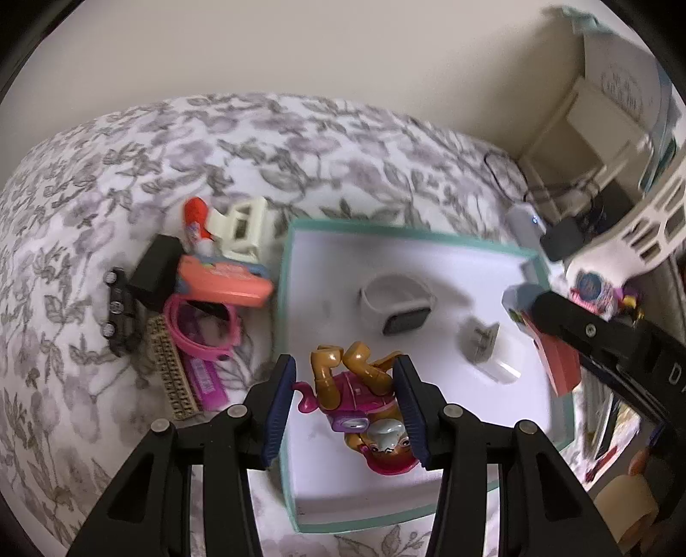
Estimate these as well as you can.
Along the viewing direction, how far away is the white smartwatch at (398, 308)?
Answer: About 0.183 m from the camera.
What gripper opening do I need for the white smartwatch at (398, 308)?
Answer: Something like 0.058 m.
